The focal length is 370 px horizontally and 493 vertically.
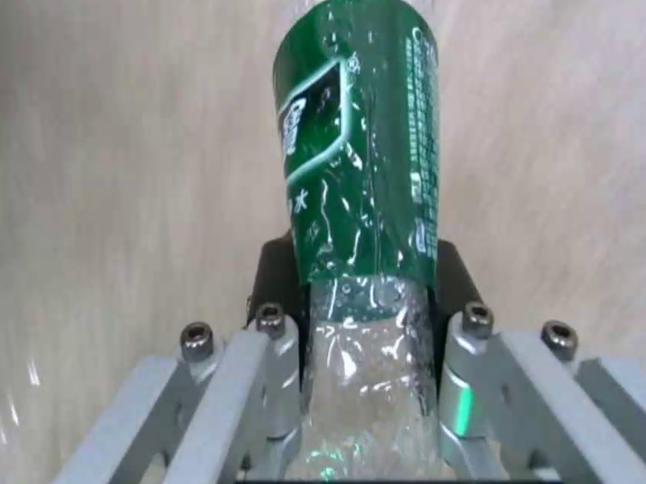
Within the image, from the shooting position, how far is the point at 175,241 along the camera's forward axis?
0.254 m

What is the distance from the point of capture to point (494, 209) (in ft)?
0.890

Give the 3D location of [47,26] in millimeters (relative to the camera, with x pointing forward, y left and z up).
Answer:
(295, 225, 132)

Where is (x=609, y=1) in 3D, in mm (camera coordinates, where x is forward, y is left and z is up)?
(327, -253, 160)

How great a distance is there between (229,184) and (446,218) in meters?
0.159

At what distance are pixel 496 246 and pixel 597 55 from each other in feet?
0.550

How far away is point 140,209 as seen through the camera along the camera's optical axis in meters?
0.259

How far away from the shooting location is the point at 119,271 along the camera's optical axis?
247 mm

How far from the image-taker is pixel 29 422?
0.220 meters

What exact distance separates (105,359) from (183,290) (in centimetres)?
5.7

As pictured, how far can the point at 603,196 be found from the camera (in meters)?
0.278

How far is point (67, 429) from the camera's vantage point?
0.220 m

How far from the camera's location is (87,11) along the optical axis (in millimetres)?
301

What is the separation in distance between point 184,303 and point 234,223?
0.173 feet
